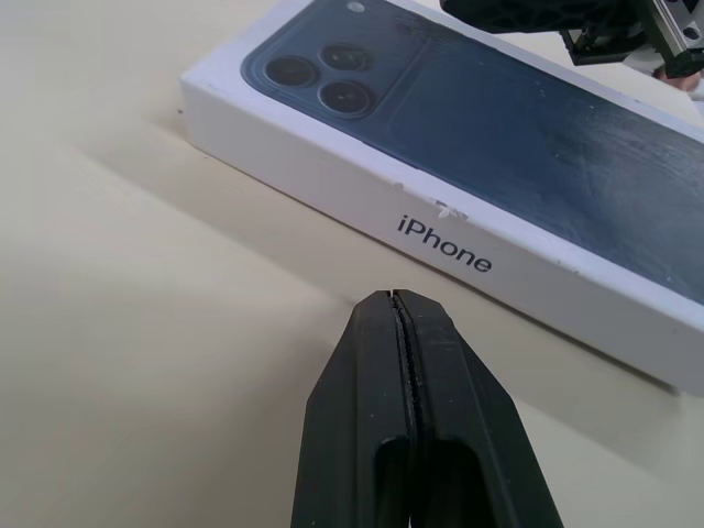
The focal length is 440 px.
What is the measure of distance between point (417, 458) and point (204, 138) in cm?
10.7

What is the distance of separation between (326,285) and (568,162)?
8.0 cm

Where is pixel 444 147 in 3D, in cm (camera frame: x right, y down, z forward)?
(2.4, -3.2, 11.6)

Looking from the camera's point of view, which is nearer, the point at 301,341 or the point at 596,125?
the point at 301,341

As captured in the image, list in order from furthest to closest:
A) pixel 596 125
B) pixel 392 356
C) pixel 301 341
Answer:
pixel 596 125 → pixel 301 341 → pixel 392 356

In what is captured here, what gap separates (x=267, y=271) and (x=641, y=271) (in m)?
0.09

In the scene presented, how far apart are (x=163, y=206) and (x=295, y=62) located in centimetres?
5.6

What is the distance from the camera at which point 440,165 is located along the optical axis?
11.2cm

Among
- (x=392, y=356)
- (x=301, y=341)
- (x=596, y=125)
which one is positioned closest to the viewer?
(x=392, y=356)

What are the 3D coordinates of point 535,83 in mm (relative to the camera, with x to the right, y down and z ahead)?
(63, -64, 150)

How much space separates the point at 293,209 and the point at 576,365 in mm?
90

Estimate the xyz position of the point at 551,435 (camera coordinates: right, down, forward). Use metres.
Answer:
(0.047, 0.041, 0.104)

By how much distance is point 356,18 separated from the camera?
0.15 m

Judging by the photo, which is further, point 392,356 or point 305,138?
point 305,138

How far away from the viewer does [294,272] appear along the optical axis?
0.11m

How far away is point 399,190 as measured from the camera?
0.351 feet

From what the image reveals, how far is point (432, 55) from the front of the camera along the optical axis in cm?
14.4

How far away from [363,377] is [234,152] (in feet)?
0.28

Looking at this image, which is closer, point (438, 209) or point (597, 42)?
point (438, 209)

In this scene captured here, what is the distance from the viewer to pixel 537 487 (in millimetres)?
54

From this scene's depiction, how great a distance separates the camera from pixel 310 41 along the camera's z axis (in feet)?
0.44

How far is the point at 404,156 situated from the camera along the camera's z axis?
111mm

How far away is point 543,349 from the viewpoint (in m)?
0.12
